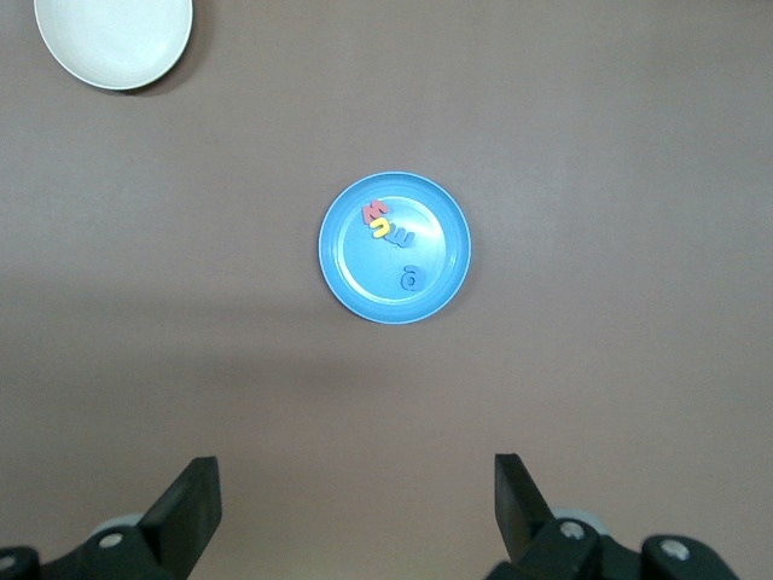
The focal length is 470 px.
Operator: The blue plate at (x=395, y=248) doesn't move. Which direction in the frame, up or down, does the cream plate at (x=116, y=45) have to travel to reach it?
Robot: down
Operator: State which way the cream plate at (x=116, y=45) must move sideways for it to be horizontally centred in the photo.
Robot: right
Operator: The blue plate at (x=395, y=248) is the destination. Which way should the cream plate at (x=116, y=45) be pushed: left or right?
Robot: right
